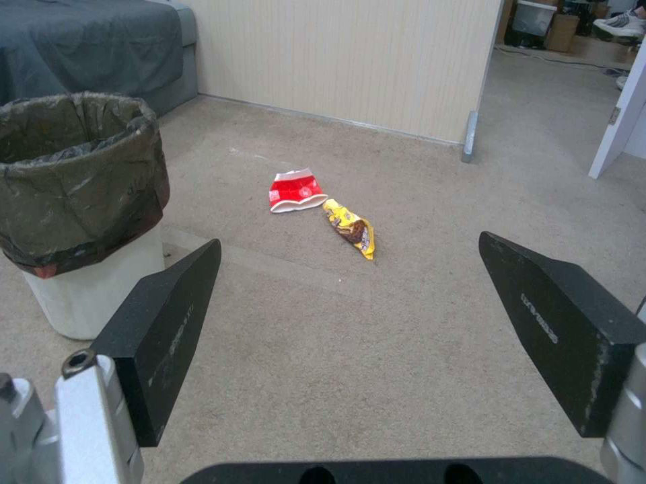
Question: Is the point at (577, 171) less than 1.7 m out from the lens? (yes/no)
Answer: yes

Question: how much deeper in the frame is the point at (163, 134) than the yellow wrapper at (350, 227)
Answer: 0.388 m

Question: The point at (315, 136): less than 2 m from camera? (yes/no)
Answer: yes

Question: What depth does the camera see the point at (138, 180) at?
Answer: 0.535 m

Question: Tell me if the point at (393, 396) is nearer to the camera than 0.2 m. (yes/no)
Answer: no

